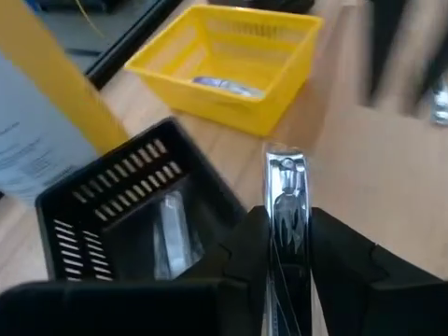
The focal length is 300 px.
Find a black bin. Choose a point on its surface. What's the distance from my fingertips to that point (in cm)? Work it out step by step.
Where the fingertips would meet: at (289, 223), depth ≈ 11.0 cm
Black bin: at (128, 224), depth ≈ 24.1 cm
Ahead = object depth - fingertip depth = 24.1 - 11.0 = 13.1 cm
Right of the fingertips ≈ -11.6 cm
Down from the fingertips ≈ 2.4 cm
Distance = √(ahead² + right² + down²) = √(13.1² + (-11.6)² + 2.4²) = 17.7 cm
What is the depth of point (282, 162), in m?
0.11
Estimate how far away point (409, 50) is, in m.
0.30
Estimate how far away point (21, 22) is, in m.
0.17
